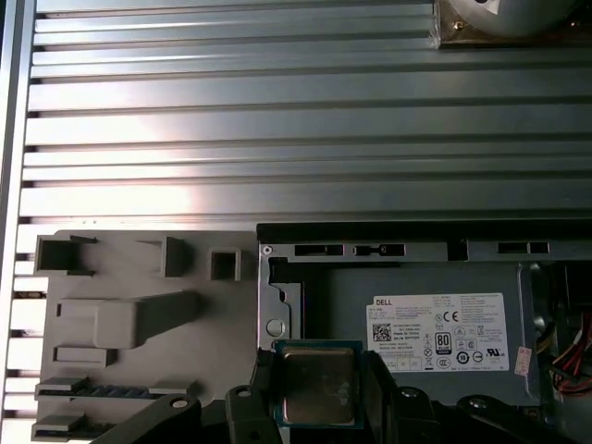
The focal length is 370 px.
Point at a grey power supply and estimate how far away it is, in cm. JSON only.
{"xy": [436, 324], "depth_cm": 20.6}
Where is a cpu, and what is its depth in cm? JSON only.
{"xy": [316, 383], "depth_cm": 15.0}
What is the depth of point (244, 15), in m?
0.408
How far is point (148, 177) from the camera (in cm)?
39.1
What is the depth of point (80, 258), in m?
0.377
